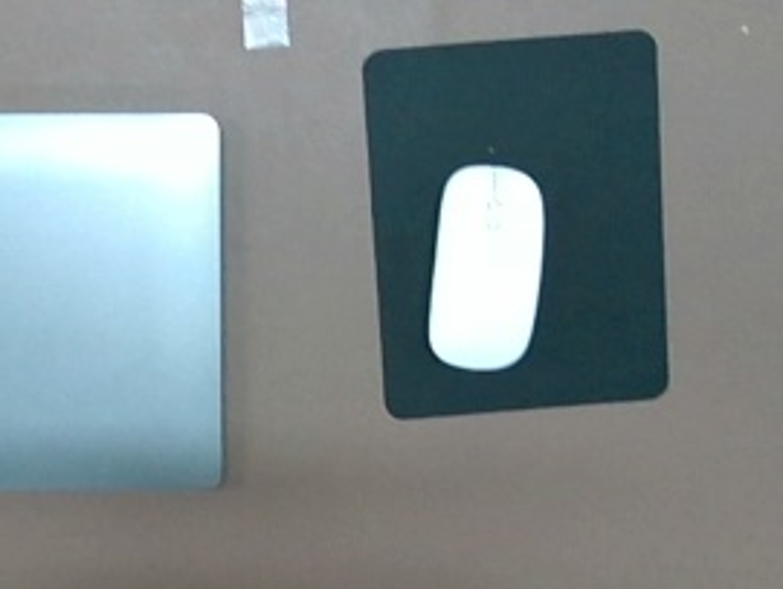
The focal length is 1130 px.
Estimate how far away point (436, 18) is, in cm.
61.9
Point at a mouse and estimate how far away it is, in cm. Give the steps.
Pixel: (491, 224)
Edges: (477, 371), (498, 166)
Size in the image = √((498 - 477)² + (371 - 166)²) = 206 px
Real size ≈ 11.6 cm
Distance = focal length · real size / size in the image = 1130 · 11.6 / 206 = 63.6 cm
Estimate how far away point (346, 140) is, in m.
0.63
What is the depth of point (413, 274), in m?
0.64
